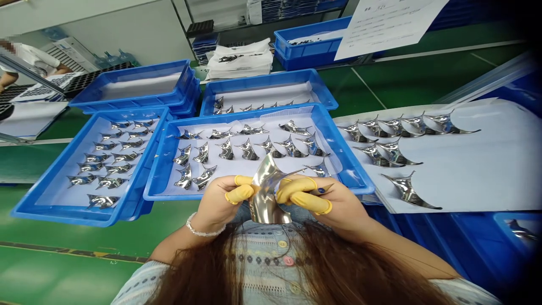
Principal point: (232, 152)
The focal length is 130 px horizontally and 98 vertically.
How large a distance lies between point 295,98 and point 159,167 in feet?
2.299

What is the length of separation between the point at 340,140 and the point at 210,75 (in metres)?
0.840

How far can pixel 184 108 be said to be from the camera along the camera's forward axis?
2.061 ft

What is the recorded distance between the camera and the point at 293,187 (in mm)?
151

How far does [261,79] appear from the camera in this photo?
2.292ft

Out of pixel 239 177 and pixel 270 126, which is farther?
pixel 270 126

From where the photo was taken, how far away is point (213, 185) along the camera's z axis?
0.194 meters

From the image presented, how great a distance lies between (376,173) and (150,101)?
0.871m

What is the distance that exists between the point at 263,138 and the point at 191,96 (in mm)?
507

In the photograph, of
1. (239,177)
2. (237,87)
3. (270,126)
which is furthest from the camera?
(237,87)

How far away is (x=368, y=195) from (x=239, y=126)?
488mm

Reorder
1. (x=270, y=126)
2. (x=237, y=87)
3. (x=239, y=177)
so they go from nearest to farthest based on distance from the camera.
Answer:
(x=239, y=177)
(x=270, y=126)
(x=237, y=87)

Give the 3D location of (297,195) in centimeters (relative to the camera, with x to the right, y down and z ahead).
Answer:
(6.8, 6.0, 13.8)

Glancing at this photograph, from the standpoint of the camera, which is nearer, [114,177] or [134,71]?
[114,177]

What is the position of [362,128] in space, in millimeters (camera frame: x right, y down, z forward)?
(438, -109, 442)

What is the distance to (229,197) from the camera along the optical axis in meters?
0.163

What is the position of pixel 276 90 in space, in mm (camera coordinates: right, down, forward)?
(241, -444, 711)

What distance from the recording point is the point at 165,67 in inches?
27.87

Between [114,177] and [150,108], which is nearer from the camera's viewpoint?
[114,177]

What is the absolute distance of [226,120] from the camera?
55.6cm

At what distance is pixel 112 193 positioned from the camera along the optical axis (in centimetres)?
46.9

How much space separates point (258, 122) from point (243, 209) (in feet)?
1.473

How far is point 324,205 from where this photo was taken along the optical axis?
135 mm
